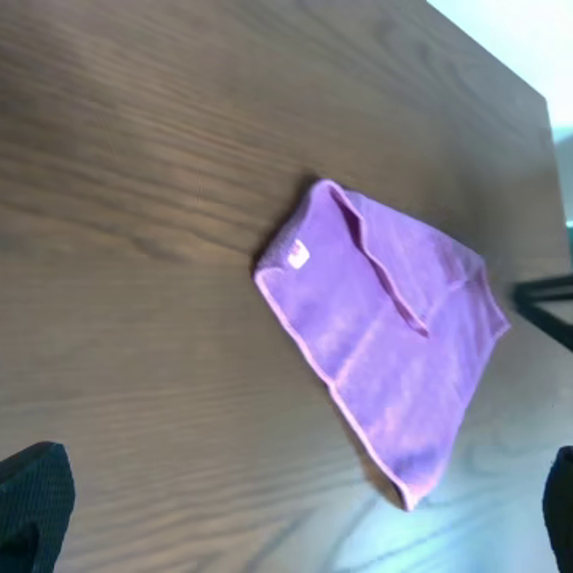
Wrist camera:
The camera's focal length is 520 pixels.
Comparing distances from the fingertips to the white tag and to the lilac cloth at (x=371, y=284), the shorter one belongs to the white tag.
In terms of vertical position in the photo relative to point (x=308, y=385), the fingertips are further down.
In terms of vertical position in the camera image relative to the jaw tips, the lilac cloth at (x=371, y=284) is further up.
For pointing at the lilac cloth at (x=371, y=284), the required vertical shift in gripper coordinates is down.
